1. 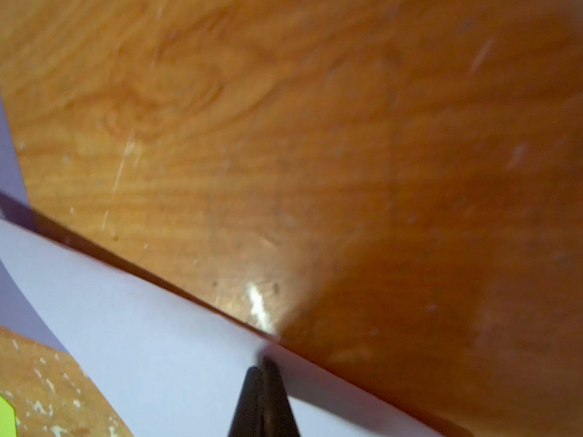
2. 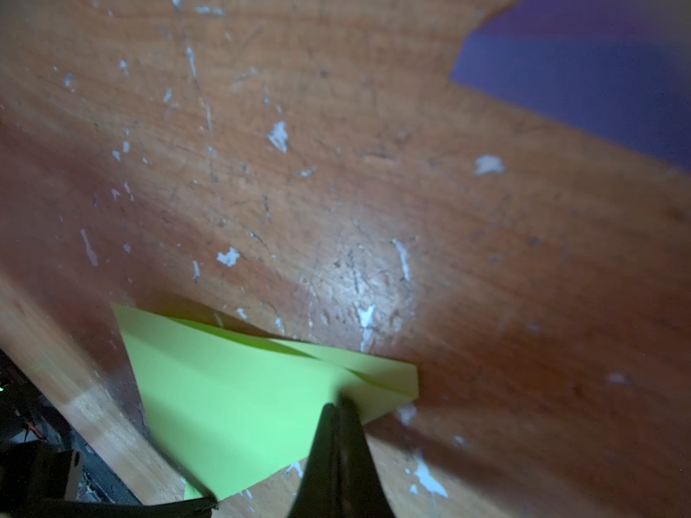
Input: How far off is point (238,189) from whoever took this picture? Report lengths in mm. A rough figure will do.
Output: 89
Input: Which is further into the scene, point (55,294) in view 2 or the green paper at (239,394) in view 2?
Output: point (55,294) in view 2
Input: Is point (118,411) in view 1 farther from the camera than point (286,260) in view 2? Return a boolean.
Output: True
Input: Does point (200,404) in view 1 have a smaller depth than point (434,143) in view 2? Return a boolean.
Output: False
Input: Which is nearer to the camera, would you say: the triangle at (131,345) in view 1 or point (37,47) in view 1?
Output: point (37,47) in view 1
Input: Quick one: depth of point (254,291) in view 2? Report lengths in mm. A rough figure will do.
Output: 101
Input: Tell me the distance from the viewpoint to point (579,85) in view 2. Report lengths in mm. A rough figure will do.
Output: 49
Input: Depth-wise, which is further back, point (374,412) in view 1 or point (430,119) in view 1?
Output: point (374,412) in view 1
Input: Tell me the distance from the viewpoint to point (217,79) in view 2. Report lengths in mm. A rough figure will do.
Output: 80
